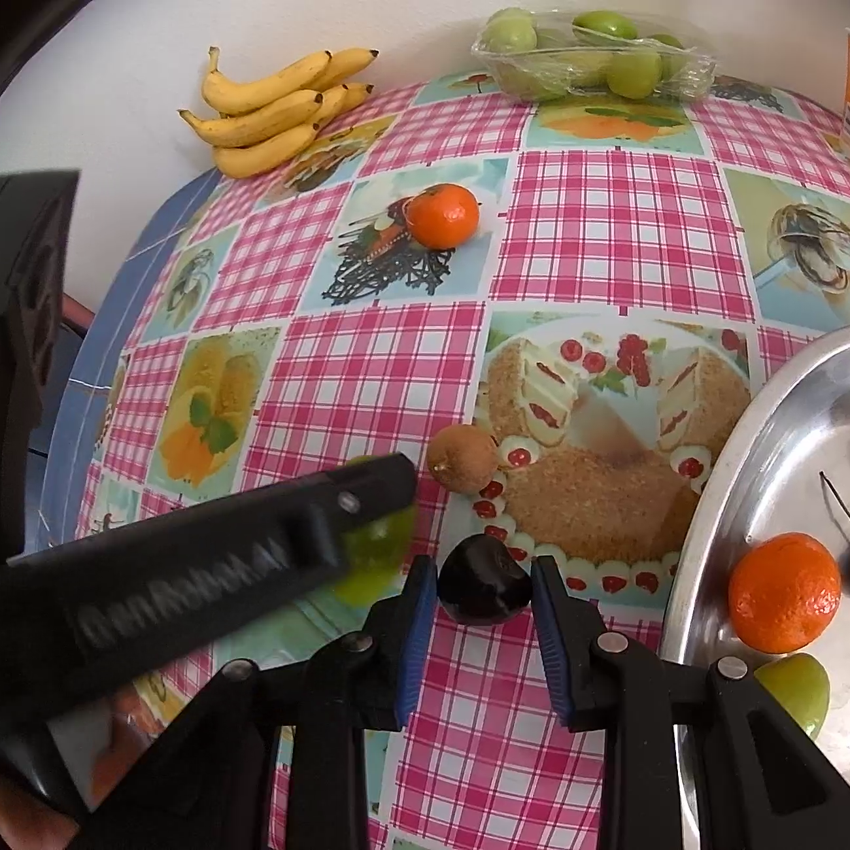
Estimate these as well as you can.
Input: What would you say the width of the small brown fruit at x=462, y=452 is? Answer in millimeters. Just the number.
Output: 25
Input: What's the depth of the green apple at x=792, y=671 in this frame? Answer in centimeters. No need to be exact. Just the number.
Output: 8
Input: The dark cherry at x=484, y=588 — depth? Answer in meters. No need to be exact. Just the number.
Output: 0.11
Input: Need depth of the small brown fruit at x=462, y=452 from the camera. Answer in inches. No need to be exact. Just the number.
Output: 5
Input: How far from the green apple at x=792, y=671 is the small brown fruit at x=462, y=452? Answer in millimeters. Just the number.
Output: 135
